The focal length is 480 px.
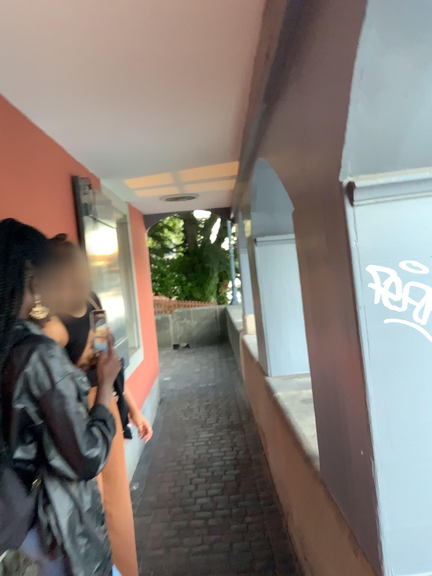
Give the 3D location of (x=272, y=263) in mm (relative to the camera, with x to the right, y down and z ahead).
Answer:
(385, -124, 3252)

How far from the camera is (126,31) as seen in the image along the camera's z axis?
4.73 feet

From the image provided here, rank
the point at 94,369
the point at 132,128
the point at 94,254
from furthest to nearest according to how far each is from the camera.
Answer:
the point at 94,254, the point at 132,128, the point at 94,369

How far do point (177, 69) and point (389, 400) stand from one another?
131cm

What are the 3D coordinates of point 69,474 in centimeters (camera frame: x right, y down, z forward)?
(-34, 46, 114)

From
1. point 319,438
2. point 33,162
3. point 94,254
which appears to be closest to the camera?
point 319,438

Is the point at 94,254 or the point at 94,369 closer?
the point at 94,369

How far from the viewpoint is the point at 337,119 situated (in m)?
1.02

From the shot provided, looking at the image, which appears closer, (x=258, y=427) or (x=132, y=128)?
(x=132, y=128)

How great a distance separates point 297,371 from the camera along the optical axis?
10.1 feet

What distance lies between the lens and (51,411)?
109 cm

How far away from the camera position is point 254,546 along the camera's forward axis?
253cm

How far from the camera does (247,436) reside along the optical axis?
13.4 ft

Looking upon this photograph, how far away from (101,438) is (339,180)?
2.79 ft

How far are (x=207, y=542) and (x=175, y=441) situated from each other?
160cm

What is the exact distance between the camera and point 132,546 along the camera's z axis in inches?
100

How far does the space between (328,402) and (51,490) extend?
2.62 feet

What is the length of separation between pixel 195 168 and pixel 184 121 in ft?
3.64

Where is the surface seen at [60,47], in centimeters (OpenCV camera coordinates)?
(-47, -72, 149)

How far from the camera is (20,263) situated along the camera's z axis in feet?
3.95

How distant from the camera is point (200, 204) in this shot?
471 cm

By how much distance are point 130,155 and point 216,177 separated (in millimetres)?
1003

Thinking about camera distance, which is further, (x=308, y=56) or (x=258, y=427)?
(x=258, y=427)
